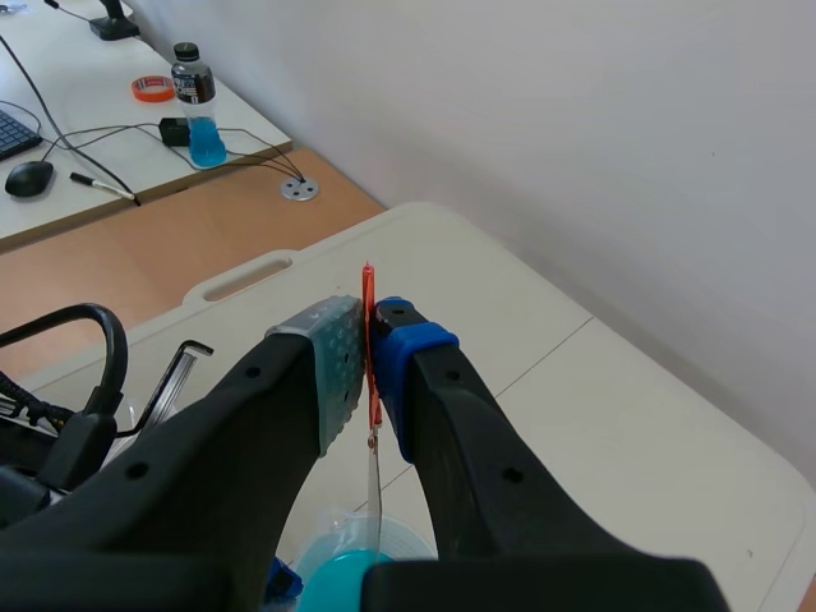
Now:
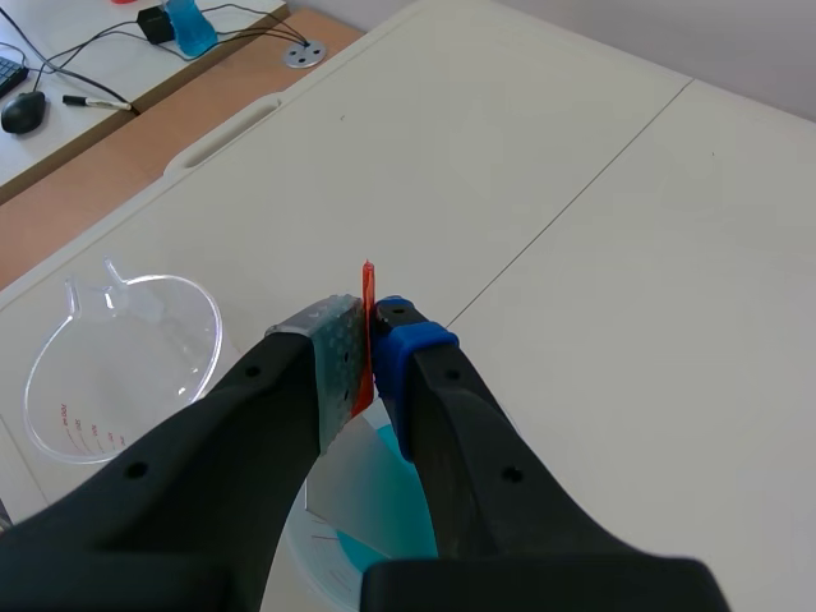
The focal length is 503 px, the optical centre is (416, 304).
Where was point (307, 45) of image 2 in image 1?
[303, 181]
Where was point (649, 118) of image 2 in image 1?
[561, 338]
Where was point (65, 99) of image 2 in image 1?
[73, 175]
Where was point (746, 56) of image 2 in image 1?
[634, 295]
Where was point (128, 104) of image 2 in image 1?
[132, 194]
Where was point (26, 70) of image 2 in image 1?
[39, 140]
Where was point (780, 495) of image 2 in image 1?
out of view
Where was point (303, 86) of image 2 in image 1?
[312, 251]
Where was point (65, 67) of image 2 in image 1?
[81, 148]
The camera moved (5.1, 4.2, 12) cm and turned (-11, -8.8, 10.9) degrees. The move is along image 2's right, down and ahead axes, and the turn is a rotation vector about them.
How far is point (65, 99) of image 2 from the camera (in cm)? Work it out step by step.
Match in image 1: (73, 175)
Lens distortion: small
Corrected for the turn = (73, 175) rotated by (11, 8.8, -10.9) degrees = (135, 143)
Shift in x = 135 − 65 = 70 px
Pixels from centre = 135 − 416 = -281 px
Depth = (focal length × move right − pixels from centre × move ahead) / shift = (503 × 5.1 − (-281) × 12) / 70 = (2565.3 − (-3372)) / 70 = 5937.3 / 70 = 84.8 cm
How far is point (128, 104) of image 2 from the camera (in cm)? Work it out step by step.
Match in image 1: (132, 194)
Lens distortion: small
Corrected for the turn = (132, 194) rotated by (11, 8.8, -10.9) degrees = (191, 149)
Shift in x = 191 − 128 = 63 px
Pixels from centre = 191 − 416 = -225 px
Depth = (focal length × move right − pixels from centre × move ahead) / shift = (503 × 5.1 − (-225) × 12) / 63 = (2565.3 − (-2700)) / 63 = 5265.3 / 63 = 83.6 cm
